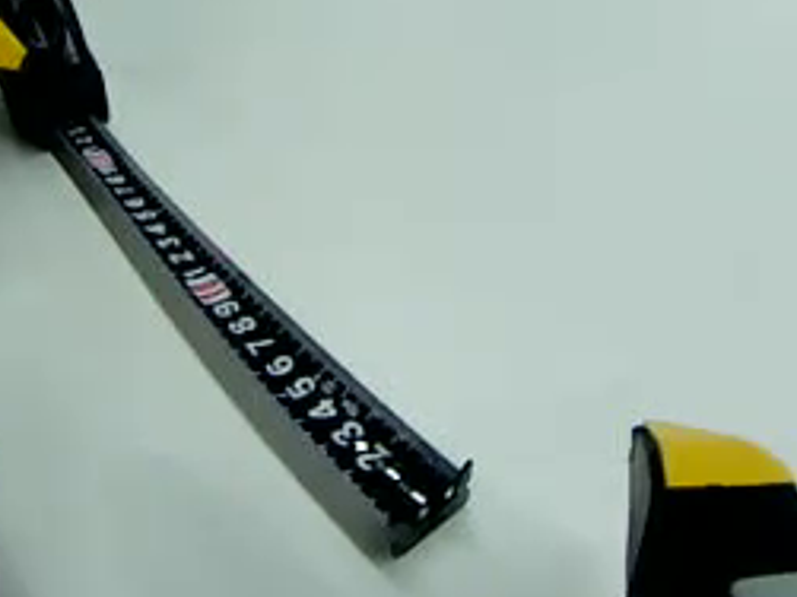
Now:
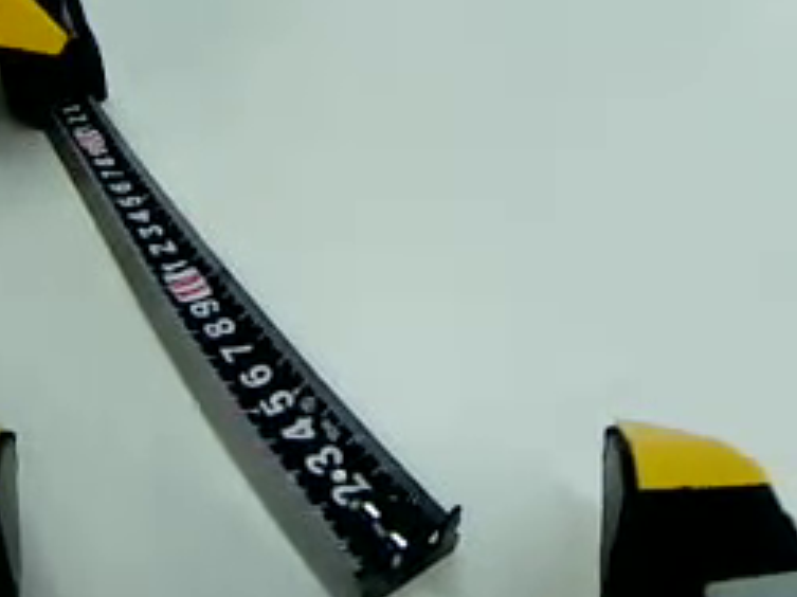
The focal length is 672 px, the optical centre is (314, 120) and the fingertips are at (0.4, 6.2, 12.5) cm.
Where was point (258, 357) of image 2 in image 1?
[280, 349]
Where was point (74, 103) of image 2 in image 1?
[79, 124]
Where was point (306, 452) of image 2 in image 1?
[331, 428]
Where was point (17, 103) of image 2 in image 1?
[22, 124]
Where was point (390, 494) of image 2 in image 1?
[408, 458]
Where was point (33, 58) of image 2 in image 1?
[17, 77]
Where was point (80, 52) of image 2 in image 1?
[81, 75]
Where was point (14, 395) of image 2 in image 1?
[37, 399]
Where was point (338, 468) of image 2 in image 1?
[360, 439]
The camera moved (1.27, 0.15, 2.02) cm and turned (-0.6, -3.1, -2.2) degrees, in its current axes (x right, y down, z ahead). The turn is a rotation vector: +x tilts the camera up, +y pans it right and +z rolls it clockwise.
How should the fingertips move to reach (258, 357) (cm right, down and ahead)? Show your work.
Same point in image 1: (280, 349)
Lens distortion: small
Without the rotation = (280, 349) rotated by (0.6, 3.1, 2.2) degrees = (308, 340)
Shift in x = 308 - 258 = 50 px
Pixels from centre = 308 - 314 = -6 px
Depth = (focal length * move right - pixels from centre * move ahead) / shift = (672 * 1.27 - (-6) * 2.02) / 50 = (853.44 - (-12.12)) / 50 = 865.56 / 50 = 17.3 cm
Right of the camera ~ -1.5 cm
Down from the camera ~ 6.4 cm
From the fingertips = (right, down, depth) - fingertips = (-1.5, 6.4, 17.3) - (0.4, 6.2, 12.5) = (-1.9, 0.2, 4.8) cm
Is that point where the fingertips would close? no
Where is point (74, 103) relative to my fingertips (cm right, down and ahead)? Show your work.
Same point in image 1: (79, 124)
Lens distortion: small
Without the rotation = (79, 124) rotated by (0.6, 3.1, 2.2) degrees = (119, 109)
Shift in x = 119 - 74 = 45 px
Pixels from centre = 119 - 314 = -195 px
Depth = (focal length * move right - pixels from centre * move ahead) / shift = (672 * 1.27 - (-195) * 2.02) / 45 = (853.44 - (-393.9)) / 45 = 1247.34 / 45 = 27.7 cm
Right of the camera ~ -10.4 cm
Down from the camera ~ -0.7 cm
From the fingertips = (right, down, depth) - fingertips = (-10.4, -0.7, 27.7) - (0.4, 6.2, 12.5) = (-10.8, -6.9, 15.2) cm
Is that point where the fingertips would close? no
